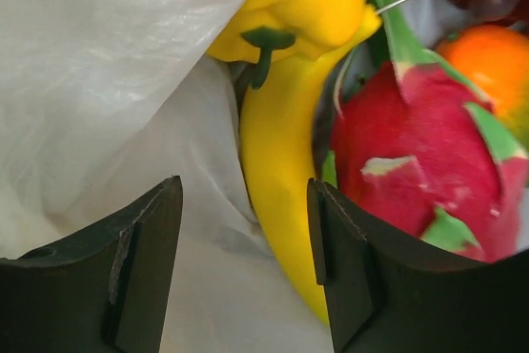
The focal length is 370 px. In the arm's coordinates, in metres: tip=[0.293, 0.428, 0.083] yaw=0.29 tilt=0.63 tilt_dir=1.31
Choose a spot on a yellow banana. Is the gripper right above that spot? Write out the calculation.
Yellow banana: at (277, 111)
Going straight down, the gripper lands at: (218, 156)
Offset right in the picture ~ 0.025 m
Offset up in the picture ~ 0.024 m
Picture right, in the arm's axes = (cos(yaw), sin(yaw)) = (cos(0.29), sin(0.29)) = (0.958, 0.286)
Picture up, in the arm's axes = (-sin(yaw), cos(yaw)) = (-0.286, 0.958)
Move = offset right * picture right + offset up * picture up = 0.025 * (0.958, 0.286) + 0.024 * (-0.286, 0.958) = (0.017, 0.030) m
Target = tip + move = (0.293, 0.428) + (0.017, 0.030) = (0.310, 0.458) m
Distance to move = sqrt(0.017**2 + 0.030**2) = 0.034 m
Lined up (within 0.02 m)? 0.034 >= 0.02, so no
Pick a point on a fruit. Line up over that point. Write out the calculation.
Fruit: at (509, 66)
Going straight down, the gripper lands at: (218, 156)
Offset right in the picture ~ 0.148 m
Offset up in the picture ~ 0.041 m
Picture right, in the arm's axes = (cos(yaw), sin(yaw)) = (cos(0.29), sin(0.29)) = (0.958, 0.286)
Picture up, in the arm's axes = (-sin(yaw), cos(yaw)) = (-0.286, 0.958)
Move = offset right * picture right + offset up * picture up = 0.148 * (0.958, 0.286) + 0.041 * (-0.286, 0.958) = (0.130, 0.082) m
Target = tip + move = (0.293, 0.428) + (0.130, 0.082) = (0.423, 0.510) m
Distance to move = sqrt(0.130**2 + 0.082**2) = 0.154 m
Lined up to begin with (within 0.02 m)? 0.154 >= 0.02, so no
